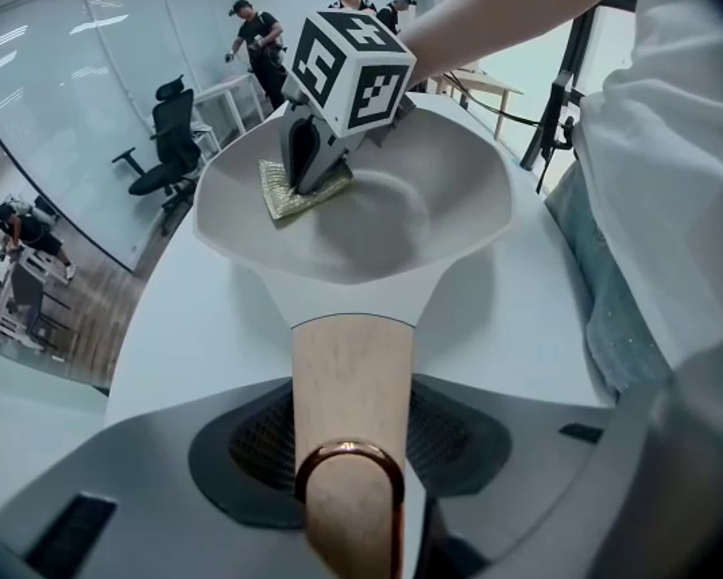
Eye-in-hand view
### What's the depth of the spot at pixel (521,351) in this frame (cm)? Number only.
16.9

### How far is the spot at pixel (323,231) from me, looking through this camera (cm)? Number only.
23.0

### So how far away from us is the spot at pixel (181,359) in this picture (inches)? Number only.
6.5

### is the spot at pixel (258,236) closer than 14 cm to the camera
no

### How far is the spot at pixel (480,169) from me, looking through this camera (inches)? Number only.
7.3

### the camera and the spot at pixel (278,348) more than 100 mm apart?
yes

